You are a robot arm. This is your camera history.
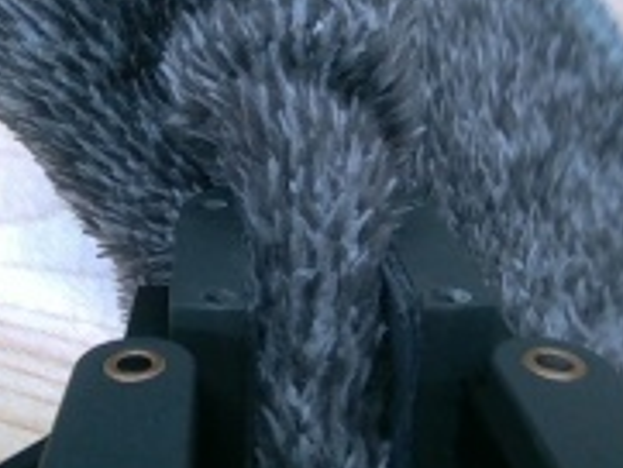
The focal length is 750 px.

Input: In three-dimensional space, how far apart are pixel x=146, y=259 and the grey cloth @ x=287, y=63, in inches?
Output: 1.4
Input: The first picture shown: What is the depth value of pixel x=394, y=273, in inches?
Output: 3.3
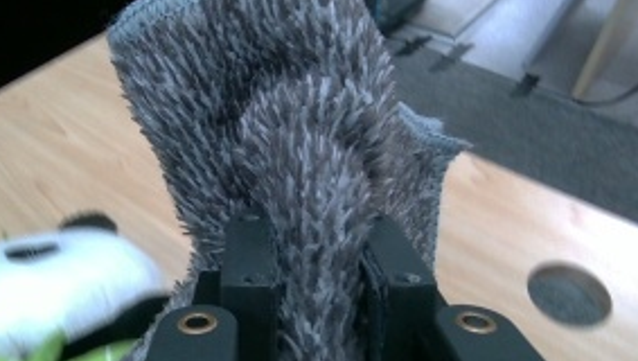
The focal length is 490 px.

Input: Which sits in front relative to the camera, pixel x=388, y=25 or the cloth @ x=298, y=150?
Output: cloth @ x=298, y=150
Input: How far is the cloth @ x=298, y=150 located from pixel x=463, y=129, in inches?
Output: 56.2
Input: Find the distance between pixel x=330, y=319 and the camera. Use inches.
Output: 3.2
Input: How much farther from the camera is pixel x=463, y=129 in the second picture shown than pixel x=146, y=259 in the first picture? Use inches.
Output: 53.1
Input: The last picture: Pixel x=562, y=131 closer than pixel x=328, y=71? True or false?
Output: false
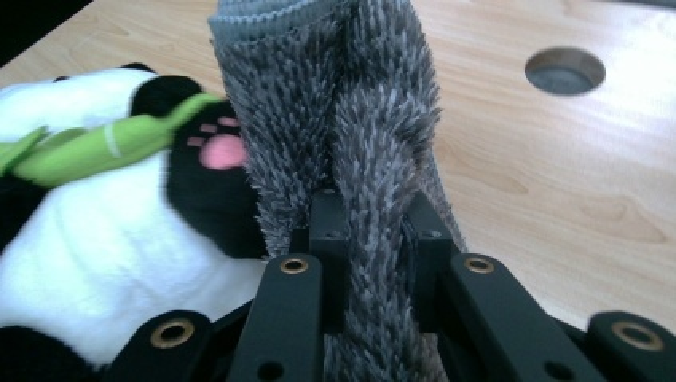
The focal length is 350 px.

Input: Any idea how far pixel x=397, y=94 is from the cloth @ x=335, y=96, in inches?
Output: 0.7
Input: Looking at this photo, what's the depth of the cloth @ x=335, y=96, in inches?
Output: 3.7
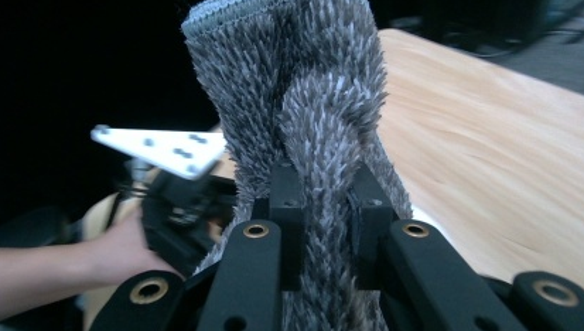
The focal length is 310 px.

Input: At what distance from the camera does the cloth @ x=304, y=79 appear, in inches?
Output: 3.7
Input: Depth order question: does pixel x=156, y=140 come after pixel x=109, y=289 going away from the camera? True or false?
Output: false
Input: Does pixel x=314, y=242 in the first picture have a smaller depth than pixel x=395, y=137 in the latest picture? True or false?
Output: true
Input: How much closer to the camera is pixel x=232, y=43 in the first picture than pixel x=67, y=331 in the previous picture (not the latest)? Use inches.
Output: 1.2
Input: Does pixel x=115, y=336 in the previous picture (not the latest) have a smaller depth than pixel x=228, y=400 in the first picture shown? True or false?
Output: false
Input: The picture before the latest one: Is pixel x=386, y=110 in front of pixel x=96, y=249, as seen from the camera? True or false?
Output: true
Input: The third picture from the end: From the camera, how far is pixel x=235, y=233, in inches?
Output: 3.5
